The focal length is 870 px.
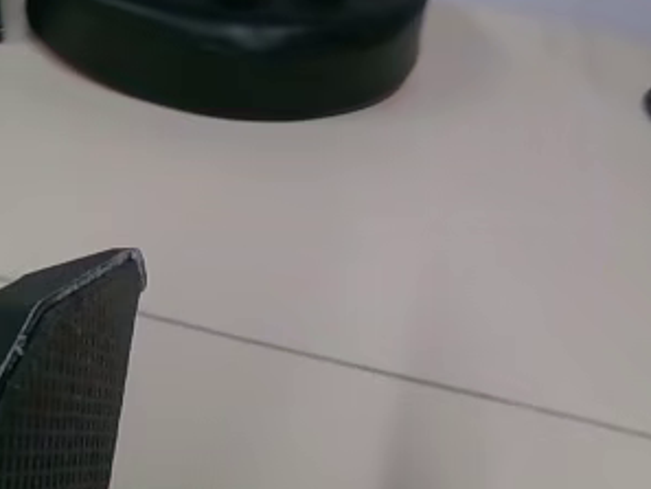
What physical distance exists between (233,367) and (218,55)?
0.165 metres

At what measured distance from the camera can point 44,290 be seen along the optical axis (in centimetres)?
7.8

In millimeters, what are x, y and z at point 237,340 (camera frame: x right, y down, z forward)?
(-25, 28, 248)

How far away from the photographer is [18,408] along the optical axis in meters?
0.067

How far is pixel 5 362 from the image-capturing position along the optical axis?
6.6 cm

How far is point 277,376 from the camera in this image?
240 millimetres

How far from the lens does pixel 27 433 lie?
0.226ft

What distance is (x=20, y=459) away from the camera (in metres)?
0.068

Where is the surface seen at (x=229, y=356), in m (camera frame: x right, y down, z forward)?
(-0.027, 0.031, 0.242)

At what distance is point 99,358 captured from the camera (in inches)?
3.24

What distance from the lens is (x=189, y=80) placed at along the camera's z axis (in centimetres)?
36.6

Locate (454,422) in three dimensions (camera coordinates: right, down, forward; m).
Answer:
(0.035, 0.049, 0.239)

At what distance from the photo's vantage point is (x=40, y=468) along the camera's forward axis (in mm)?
71

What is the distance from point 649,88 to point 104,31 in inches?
11.57
